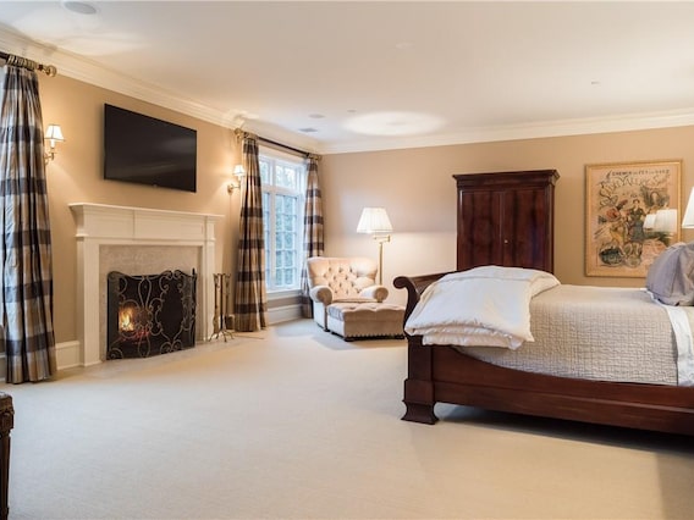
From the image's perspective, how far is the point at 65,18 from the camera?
12.3ft

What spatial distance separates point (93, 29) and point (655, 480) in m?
4.55

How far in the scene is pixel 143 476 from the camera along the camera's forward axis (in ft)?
7.75

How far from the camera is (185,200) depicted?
19.0 ft

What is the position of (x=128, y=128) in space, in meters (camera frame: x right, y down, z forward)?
(-2.10, -1.26, 5.02)

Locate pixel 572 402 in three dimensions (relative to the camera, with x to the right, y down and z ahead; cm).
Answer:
(122, 77, 288)

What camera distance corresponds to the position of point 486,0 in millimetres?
3465

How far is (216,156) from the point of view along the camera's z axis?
20.5ft

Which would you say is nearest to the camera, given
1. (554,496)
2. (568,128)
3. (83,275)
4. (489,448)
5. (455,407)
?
(554,496)

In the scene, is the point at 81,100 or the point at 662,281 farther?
the point at 81,100

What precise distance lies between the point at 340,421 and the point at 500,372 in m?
0.99

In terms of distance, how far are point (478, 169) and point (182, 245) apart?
4073 mm

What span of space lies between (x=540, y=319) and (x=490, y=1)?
2.10 m

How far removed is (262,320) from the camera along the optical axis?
6727 mm

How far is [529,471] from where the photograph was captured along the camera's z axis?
8.11 feet

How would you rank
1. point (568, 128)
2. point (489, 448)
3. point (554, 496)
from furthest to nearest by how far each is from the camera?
point (568, 128), point (489, 448), point (554, 496)

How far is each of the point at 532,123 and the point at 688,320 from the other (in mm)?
4664

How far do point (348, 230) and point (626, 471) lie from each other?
5976 mm

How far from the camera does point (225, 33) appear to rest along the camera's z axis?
3.99m

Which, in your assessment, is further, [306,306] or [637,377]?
[306,306]

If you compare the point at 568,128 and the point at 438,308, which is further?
the point at 568,128

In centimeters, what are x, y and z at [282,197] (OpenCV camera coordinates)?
(-95, -93, 772)

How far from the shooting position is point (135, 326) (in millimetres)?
4974
